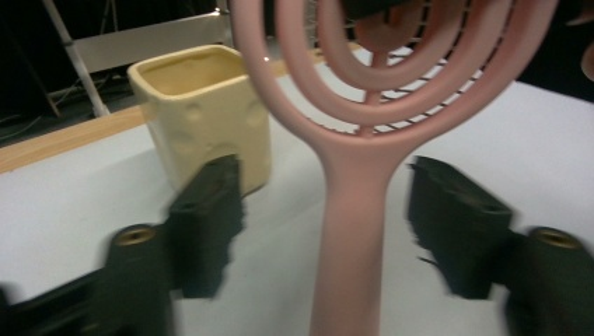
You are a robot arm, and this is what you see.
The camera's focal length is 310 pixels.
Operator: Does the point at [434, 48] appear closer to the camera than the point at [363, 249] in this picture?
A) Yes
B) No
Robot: A) Yes
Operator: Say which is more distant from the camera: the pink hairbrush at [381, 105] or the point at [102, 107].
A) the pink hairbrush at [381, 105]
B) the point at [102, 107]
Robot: B) the point at [102, 107]
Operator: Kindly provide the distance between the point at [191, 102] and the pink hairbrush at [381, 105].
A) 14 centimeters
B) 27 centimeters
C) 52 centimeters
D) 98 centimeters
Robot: A) 14 centimeters
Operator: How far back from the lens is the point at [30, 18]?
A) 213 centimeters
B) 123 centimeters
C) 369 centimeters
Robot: B) 123 centimeters
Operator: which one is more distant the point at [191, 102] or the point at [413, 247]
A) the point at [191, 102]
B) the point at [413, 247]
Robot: B) the point at [413, 247]
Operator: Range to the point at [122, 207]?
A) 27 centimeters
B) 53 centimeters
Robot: A) 27 centimeters
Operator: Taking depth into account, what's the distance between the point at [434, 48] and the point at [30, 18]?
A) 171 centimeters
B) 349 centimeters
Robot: A) 171 centimeters
